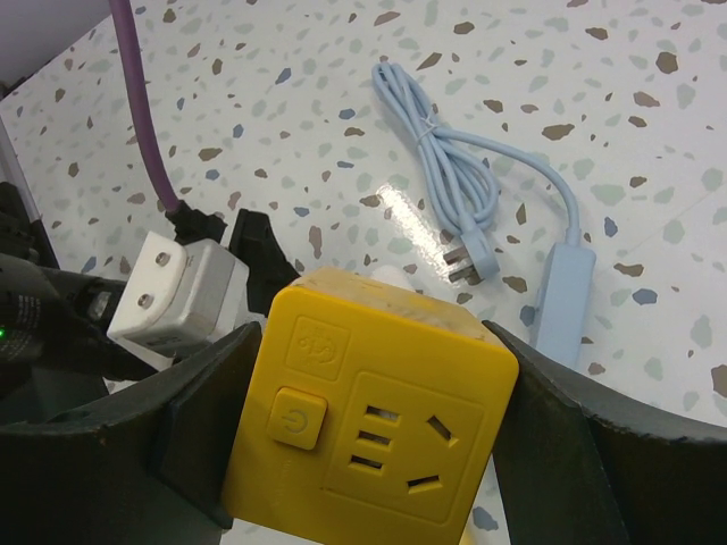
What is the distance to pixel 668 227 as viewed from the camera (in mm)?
324

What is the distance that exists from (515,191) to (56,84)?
55.4 centimetres

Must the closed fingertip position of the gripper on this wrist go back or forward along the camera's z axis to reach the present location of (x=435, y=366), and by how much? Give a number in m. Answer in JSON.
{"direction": "back", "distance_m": 0.052}

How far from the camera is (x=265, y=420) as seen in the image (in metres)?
0.099

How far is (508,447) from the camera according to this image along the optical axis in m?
0.113

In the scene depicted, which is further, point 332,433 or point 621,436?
point 332,433

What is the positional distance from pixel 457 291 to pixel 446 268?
0.020 metres

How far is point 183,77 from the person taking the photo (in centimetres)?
48.5

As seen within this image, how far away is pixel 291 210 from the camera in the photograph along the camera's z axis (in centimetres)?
40.6

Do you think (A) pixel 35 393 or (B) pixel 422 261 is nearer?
(B) pixel 422 261

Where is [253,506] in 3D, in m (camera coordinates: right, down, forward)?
(-0.027, 0.051, 0.100)

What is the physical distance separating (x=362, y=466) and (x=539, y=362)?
0.047m

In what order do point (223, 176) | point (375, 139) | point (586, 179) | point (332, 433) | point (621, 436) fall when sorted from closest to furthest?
point (621, 436)
point (332, 433)
point (586, 179)
point (375, 139)
point (223, 176)

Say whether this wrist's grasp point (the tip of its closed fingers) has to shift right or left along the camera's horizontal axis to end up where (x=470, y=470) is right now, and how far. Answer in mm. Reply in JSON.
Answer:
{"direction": "right", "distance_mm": 23}

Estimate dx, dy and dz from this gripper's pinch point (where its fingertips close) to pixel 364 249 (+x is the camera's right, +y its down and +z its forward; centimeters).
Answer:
(-0.6, -4.3, 22.9)

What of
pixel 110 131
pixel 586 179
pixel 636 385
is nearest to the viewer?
pixel 636 385

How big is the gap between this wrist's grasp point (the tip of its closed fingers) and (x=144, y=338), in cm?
9.3

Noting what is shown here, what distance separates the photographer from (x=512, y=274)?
13.47 inches

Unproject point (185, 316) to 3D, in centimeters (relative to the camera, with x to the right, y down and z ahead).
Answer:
(-6.9, 1.3, 16.3)

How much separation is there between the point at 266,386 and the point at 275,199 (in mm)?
335

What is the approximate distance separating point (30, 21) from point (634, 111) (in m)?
0.692

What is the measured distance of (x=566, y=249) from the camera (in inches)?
11.88

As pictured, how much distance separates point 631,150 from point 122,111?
512 mm

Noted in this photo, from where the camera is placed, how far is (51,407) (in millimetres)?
400

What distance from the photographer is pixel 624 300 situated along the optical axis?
318 millimetres

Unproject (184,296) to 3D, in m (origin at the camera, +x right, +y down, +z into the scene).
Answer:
(-0.070, 0.007, 0.167)

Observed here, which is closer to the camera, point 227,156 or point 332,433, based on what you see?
point 332,433
